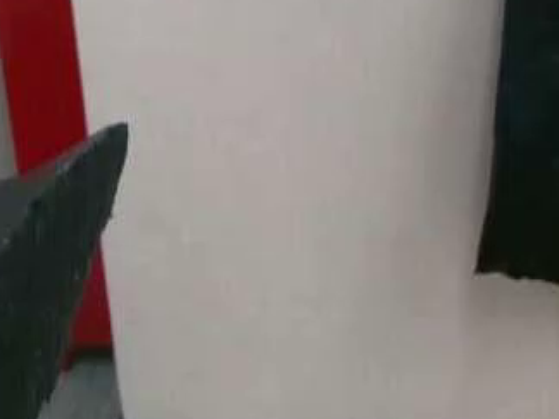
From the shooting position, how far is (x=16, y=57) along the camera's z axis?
683 mm

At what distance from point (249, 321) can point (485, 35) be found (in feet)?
1.189

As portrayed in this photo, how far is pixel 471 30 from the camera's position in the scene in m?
0.536

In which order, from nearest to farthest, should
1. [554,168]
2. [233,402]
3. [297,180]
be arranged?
[554,168], [297,180], [233,402]

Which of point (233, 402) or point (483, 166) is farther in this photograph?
point (233, 402)

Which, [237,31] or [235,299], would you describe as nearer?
[237,31]

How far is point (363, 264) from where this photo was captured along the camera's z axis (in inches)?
25.15

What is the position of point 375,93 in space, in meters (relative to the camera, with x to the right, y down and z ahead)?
(0.100, -0.090, 0.567)

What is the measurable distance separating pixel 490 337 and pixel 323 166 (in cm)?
25.9

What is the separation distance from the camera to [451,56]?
0.547m

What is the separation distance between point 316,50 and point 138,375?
387mm

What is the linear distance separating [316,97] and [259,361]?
10.50 inches

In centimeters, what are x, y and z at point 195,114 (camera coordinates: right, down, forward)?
(-8.8, -7.7, 59.3)

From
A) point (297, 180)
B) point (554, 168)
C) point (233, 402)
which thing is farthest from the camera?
point (233, 402)

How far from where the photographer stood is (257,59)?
565mm

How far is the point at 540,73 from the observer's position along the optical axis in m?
0.487

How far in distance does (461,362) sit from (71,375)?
0.591 meters

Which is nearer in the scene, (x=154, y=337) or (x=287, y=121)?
(x=287, y=121)

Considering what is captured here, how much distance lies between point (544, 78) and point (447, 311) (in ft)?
0.807

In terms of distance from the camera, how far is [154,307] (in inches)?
26.96

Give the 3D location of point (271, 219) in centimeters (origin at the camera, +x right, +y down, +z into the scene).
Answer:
(-0.8, 0.8, 62.8)

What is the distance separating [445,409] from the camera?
2.310 feet

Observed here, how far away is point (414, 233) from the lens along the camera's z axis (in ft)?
2.034
